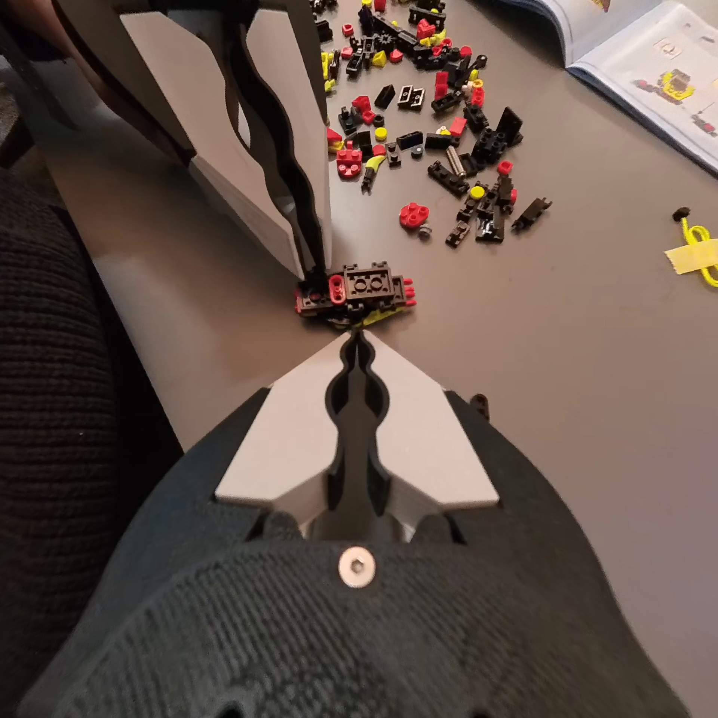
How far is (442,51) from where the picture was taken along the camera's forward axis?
0.716 ft

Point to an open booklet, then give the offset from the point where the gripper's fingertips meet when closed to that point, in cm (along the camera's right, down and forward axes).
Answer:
(641, 77), offset (19.2, -17.6, 5.2)

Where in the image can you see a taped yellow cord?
(695,248)

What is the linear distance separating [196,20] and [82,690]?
7.79 inches

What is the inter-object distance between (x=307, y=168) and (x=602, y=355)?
17.7 centimetres

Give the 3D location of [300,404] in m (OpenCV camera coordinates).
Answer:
(-0.017, 0.014, 0.089)

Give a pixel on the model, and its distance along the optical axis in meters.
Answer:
(367, 291), 0.155 meters

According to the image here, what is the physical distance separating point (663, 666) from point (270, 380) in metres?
0.215

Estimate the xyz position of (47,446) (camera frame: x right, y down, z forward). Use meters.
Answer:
(-0.120, 0.034, 0.116)

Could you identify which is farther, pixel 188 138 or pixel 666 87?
pixel 666 87

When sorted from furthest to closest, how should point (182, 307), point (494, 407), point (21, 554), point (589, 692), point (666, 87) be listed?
1. point (666, 87)
2. point (182, 307)
3. point (494, 407)
4. point (21, 554)
5. point (589, 692)

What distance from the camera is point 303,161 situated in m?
0.134

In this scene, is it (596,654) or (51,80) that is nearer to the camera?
(596,654)

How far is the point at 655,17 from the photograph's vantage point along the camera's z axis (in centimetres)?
21.8

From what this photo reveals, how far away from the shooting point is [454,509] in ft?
0.207

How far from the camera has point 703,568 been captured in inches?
5.29

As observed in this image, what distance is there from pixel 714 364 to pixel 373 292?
18.2cm

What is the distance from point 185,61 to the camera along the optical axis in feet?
0.354

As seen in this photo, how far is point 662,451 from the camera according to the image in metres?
0.148

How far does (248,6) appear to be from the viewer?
11.8 centimetres
